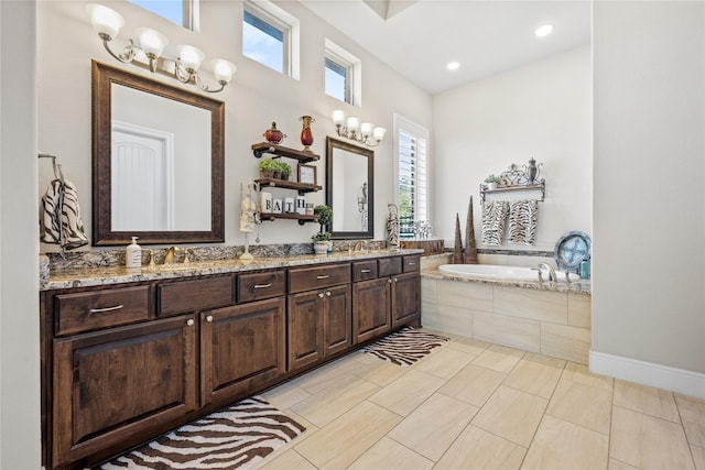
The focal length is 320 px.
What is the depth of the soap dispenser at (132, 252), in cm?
180.4
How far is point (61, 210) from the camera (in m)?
1.562
